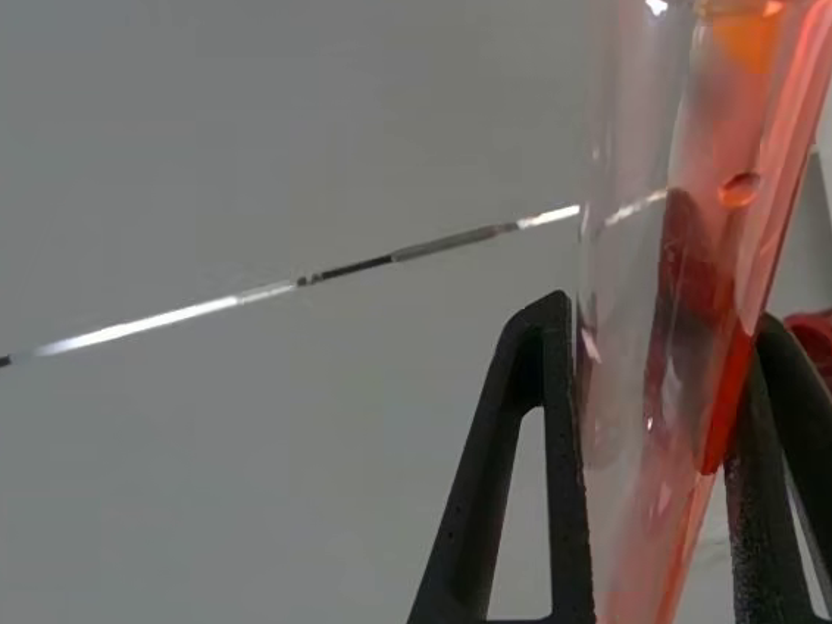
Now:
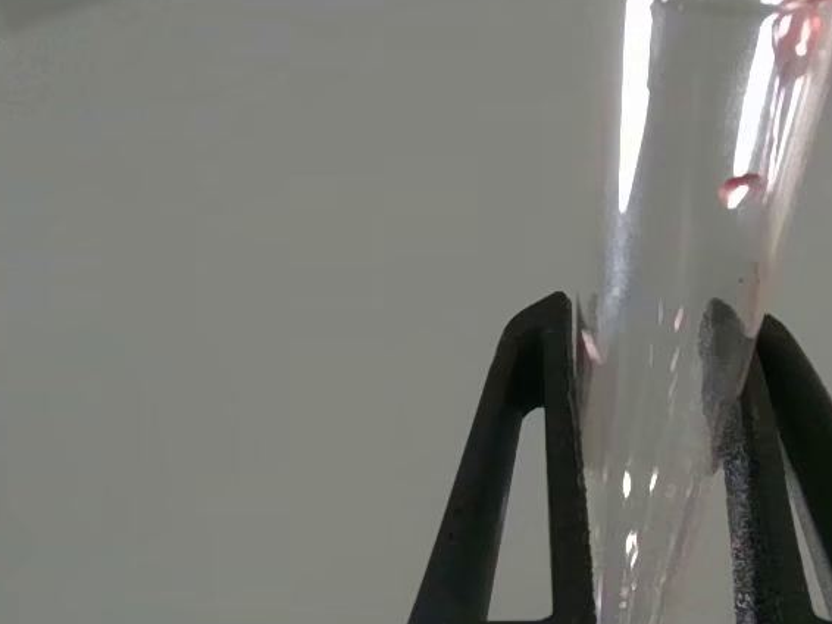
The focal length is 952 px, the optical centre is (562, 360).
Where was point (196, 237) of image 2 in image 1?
out of view
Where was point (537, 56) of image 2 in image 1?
[286, 460]
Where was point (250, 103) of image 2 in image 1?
[5, 509]
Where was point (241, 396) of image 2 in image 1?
out of view
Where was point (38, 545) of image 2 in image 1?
out of view
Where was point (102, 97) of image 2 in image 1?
out of view
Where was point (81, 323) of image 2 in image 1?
out of view
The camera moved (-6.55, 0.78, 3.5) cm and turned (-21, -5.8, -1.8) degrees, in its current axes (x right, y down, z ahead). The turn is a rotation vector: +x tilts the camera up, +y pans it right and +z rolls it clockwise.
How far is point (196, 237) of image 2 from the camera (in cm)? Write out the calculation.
Match in image 1: out of view, so can't triangulate
Depth by eye ≈ 38.4 cm
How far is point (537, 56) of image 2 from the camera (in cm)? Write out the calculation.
Match in image 1: (286, 460)
Lens distortion: small
With the camera's turn undone = (286, 460) rotated by (21, 5.8, 1.8) degrees = (385, 99)
Disparity in x = 385 - 537 = -152 px
Pixels from centre = 385 - 562 = -177 px
Depth = (focal length · move right - pixels from centre · move ahead) / disparity = (952 · (-6.55) - (-177) · 3.5) / (-152) = (-6235.6 - (-619.5)) / (-152) = -5616.1 / (-152) = 36.9 cm
